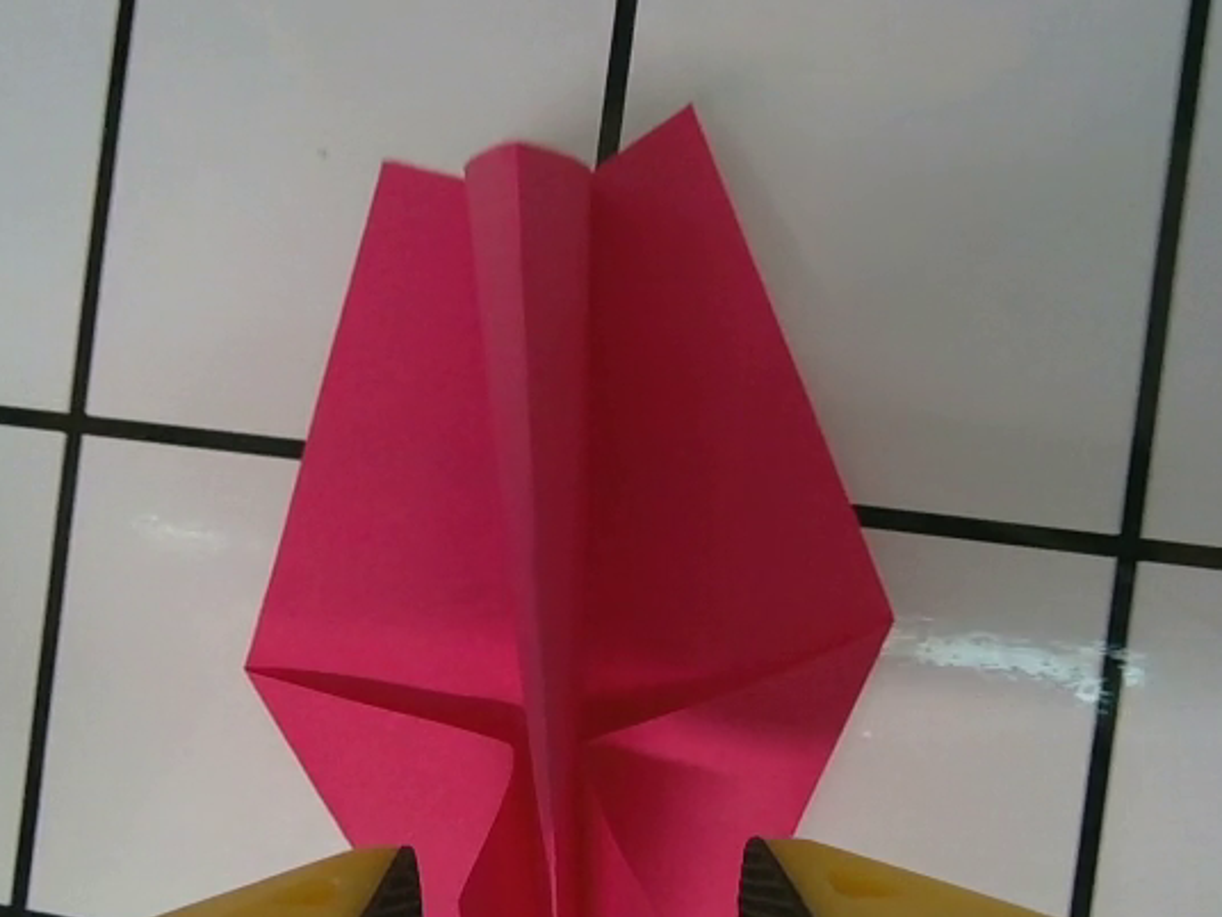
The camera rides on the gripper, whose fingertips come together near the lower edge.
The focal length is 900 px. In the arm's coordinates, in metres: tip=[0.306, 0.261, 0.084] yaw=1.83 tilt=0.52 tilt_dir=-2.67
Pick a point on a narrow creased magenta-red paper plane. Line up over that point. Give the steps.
Narrow creased magenta-red paper plane: pixel (573, 626)
Spot straight below the gripper: (621, 773)
Error right in the picture ~ -0.008 m
Error up in the picture ~ 0.026 m
Picture right, in the arm's axes = (cos(yaw), sin(yaw)) = (cos(1.83), sin(1.83)) = (-0.256, 0.967)
Picture up, in the arm's axes = (-sin(yaw), cos(yaw)) = (-0.967, -0.256)
Move = error right * picture right + error up * picture up = -0.008 * (-0.256, 0.967) + 0.026 * (-0.967, -0.256) = (-0.023, -0.014) m
Target = tip + move = (0.306, 0.261) + (-0.023, -0.014) = (0.283, 0.247) m
Length of the move = sqrt((-0.023)**2 + (-0.014)**2) = 0.027 m
Lined up to begin with (within 0.02 m)? 0.027 >= 0.02, so no
